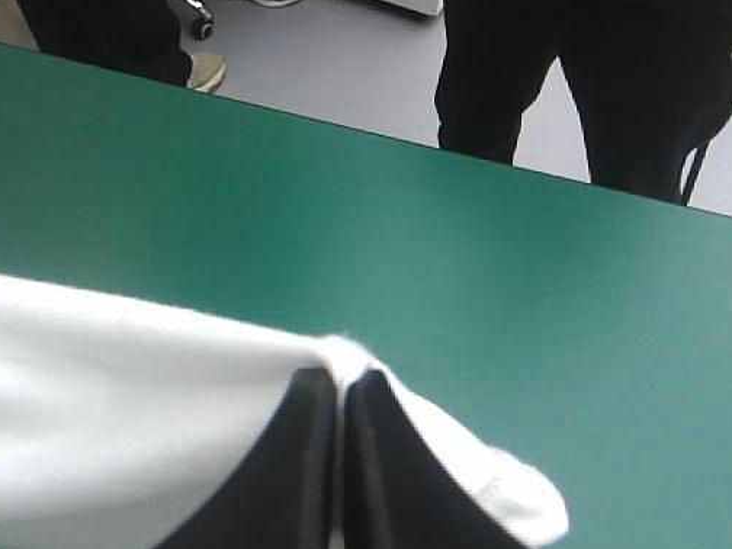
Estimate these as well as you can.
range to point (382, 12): 76.4 inches
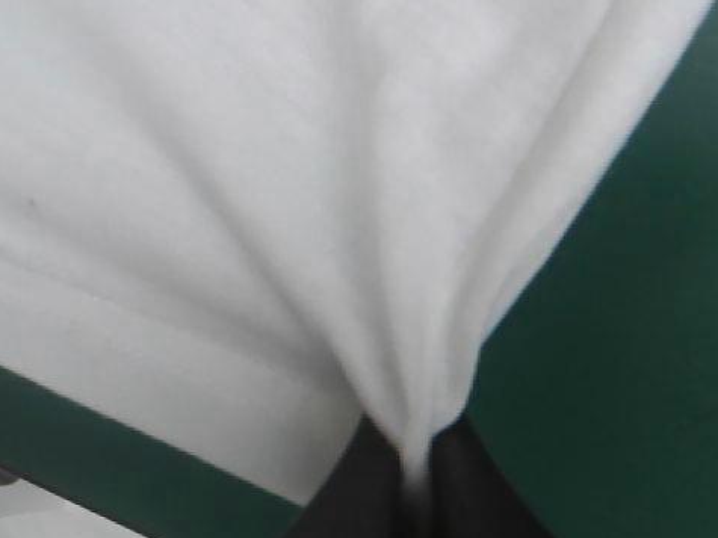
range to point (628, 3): 4.5 inches
